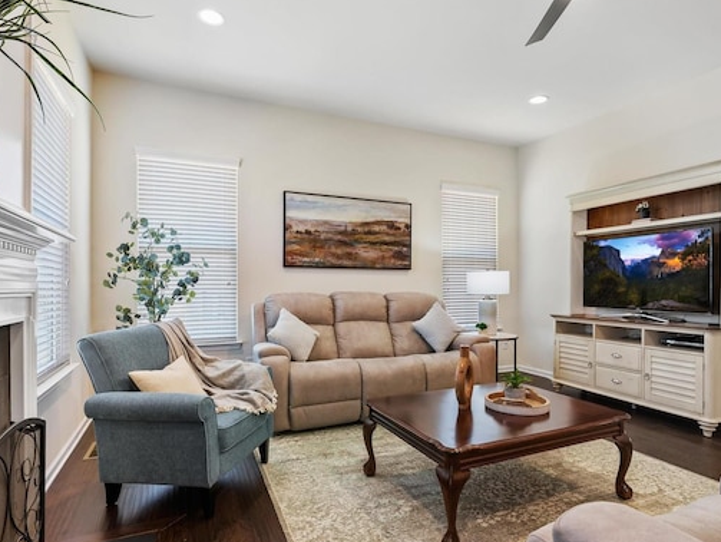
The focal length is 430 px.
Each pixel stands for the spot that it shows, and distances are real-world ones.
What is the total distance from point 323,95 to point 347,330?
226 cm

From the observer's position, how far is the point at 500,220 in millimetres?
5506

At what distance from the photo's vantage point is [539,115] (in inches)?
180

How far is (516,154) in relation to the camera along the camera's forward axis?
18.5 ft

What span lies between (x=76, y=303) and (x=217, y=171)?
1.70m

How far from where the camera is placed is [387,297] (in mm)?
4436

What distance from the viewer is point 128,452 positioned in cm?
201

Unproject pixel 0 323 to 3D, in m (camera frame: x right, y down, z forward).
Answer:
(-1.04, 0.15, 1.25)

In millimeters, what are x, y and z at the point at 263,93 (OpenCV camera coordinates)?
(-920, -1677, 4155)

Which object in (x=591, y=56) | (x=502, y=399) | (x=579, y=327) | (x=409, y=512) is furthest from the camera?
(x=579, y=327)

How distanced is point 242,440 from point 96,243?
8.26 ft

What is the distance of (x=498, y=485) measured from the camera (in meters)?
2.31

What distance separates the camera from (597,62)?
11.5 ft

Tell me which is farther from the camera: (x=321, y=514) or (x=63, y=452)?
(x=63, y=452)

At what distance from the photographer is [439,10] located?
2.90 metres

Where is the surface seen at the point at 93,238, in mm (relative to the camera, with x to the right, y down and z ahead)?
(-2302, -273, 3763)

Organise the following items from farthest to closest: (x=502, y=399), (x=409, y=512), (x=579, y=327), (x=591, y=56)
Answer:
1. (x=579, y=327)
2. (x=591, y=56)
3. (x=502, y=399)
4. (x=409, y=512)

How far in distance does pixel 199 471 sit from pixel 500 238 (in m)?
4.58

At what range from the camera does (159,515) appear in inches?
80.8

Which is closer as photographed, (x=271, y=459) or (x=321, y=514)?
(x=321, y=514)

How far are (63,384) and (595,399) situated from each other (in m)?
4.50

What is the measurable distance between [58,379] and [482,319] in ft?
12.9

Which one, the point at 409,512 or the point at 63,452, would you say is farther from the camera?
the point at 63,452
